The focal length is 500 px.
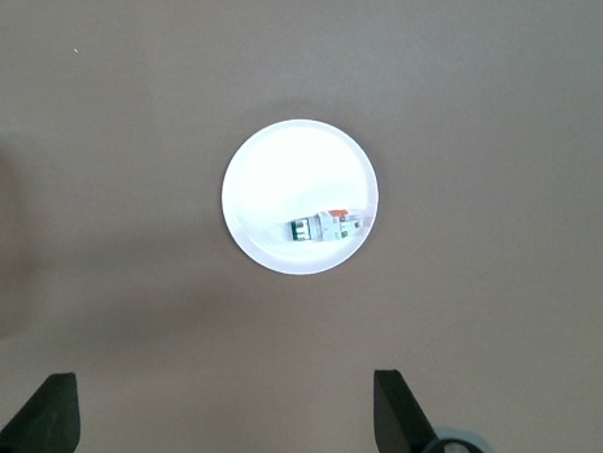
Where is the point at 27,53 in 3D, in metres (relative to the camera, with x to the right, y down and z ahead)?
(-0.328, -0.206, 0.563)

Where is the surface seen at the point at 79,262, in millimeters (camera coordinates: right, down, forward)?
(-278, 46, 610)

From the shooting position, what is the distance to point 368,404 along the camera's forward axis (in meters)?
0.663

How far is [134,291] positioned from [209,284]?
0.095 m

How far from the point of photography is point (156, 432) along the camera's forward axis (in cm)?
65.4

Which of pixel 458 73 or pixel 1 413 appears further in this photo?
pixel 1 413

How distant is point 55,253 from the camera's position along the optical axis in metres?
0.606

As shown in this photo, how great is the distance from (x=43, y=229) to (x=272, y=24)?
0.376 m

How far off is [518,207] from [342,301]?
24.2 cm

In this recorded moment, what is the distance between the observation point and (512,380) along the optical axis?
26.31 inches

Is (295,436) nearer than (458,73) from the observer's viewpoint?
No

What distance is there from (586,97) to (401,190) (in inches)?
9.56

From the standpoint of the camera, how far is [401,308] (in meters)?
0.643

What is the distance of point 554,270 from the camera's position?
0.646m

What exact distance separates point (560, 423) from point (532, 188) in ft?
1.008

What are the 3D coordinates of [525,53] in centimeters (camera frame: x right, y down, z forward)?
(26.2, -20.3, 59.9)

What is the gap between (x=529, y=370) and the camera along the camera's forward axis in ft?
2.189

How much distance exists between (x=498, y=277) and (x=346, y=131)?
0.854 ft

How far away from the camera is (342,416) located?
26.13 inches

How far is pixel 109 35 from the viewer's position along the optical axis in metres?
0.566

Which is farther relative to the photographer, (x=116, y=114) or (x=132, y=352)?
(x=132, y=352)
